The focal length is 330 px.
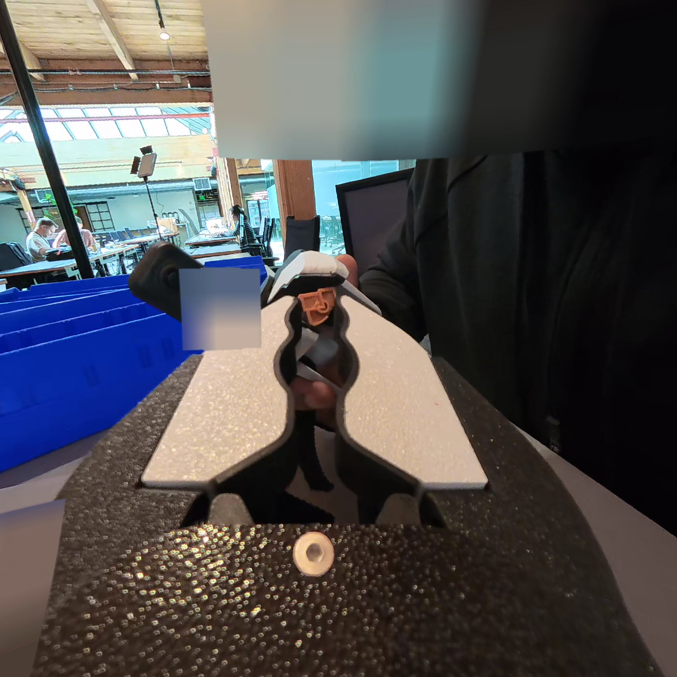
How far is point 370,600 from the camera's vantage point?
4.6 cm

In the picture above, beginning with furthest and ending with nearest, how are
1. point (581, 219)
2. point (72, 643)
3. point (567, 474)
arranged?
point (567, 474), point (581, 219), point (72, 643)

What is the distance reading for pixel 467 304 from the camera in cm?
31.6

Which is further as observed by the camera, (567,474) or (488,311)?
(488,311)

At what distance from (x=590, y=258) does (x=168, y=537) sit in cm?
25.0

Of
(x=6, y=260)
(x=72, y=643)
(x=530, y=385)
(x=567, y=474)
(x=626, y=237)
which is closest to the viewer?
(x=72, y=643)

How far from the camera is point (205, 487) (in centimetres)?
6.1

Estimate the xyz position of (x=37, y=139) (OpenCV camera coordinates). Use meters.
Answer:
(-1.116, -0.739, 1.135)

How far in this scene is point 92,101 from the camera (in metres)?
4.560

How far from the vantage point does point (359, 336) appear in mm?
102

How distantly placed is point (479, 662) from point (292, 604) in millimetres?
23

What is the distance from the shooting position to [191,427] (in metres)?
0.071

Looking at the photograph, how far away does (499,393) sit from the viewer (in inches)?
11.75

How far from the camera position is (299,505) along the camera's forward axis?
22.3cm

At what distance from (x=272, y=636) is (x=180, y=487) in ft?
0.098

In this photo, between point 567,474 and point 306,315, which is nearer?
point 306,315

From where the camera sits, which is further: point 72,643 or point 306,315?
point 306,315

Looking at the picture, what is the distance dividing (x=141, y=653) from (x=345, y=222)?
1.067m

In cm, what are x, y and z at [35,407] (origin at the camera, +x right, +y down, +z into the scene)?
(-25.9, 5.8, 26.9)

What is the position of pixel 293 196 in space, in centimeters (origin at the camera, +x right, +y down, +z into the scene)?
(-23.9, -74.8, 169.8)

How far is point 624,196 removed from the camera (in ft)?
0.633

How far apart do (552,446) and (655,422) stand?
79 mm

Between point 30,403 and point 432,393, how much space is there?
1.113ft
